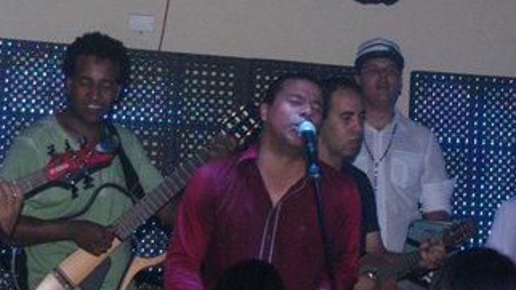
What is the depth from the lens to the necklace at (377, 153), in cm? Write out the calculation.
Opposite edges: (394, 116), (375, 190)
True size across the line of sight: about 26.3 cm
Apparent size = sqrt((394 - 375)^2 + (190 - 116)^2) = 76 px
Focal length: about 1580 px
Distance from the camera = focal length * true size / apparent size = 1580 * 26.3 / 76 = 546.8 cm
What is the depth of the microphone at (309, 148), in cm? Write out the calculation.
Opposite edges: (304, 119), (318, 176)
True size across the line of sight: about 16.8 cm
Apparent size = sqrt((318 - 304)^2 + (176 - 119)^2) = 59 px
Distance from the camera = focal length * true size / apparent size = 1580 * 16.8 / 59 = 449.9 cm
